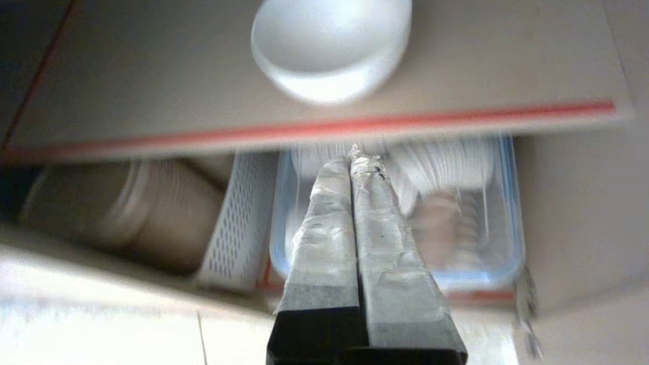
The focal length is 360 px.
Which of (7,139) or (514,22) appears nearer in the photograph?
(514,22)

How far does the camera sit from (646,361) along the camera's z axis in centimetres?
24.0

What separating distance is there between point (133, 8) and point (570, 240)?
0.552m

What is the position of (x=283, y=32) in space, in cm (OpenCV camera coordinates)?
(-3.4, -12.6, 30.6)

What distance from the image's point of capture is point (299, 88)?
27.9 centimetres

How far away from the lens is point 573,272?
0.335 m

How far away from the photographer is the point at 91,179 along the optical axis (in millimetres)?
460

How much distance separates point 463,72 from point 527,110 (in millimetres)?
59

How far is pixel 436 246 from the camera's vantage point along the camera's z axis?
17.55 inches

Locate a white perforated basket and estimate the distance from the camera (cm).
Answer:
(242, 217), 63.0 cm

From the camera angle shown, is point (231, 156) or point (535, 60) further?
point (231, 156)

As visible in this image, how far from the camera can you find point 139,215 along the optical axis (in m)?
0.462

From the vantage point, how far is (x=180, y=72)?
0.382 metres

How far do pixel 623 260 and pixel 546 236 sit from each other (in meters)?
0.151

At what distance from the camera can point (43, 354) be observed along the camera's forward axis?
2.850ft

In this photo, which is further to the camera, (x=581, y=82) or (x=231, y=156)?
(x=231, y=156)

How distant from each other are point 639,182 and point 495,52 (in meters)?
0.138

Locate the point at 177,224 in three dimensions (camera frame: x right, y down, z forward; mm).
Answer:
(-212, 61, 518)

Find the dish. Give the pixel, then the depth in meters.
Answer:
(332,37), 0.327 meters
